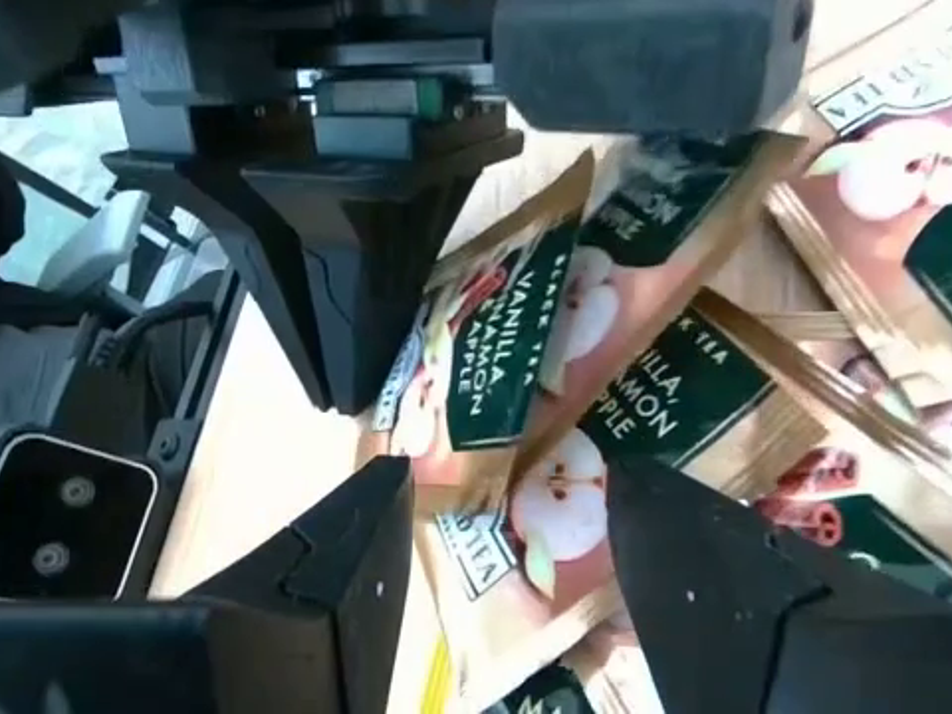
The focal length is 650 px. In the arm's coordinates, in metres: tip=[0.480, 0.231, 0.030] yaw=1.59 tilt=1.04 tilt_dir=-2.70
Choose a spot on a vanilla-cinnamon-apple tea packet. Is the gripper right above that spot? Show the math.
Vanilla-cinnamon-apple tea packet: pixel (927, 215)
Where the gripper would land: (544, 492)
Gap right in the image: about 0.071 m
Gap up in the image: about 0.034 m
Image right, in the arm's axes = (cos(yaw), sin(yaw)) = (cos(1.59), sin(1.59)) = (-0.019, 1.000)
Image up, in the arm's axes = (-sin(yaw), cos(yaw)) = (-1.000, -0.019)
Move = gap right * image right + gap up * image up = 0.071 * (-0.019, 1.000) + 0.034 * (-1.000, -0.019) = (-0.035, 0.070) m
Goal = tip + move = (0.480, 0.231) + (-0.035, 0.070) = (0.445, 0.301) m
Length of the move = sqrt((-0.035)^2 + 0.070^2) = 0.078 m
Lined up (within 0.02 m)? 0.078 >= 0.02, so no
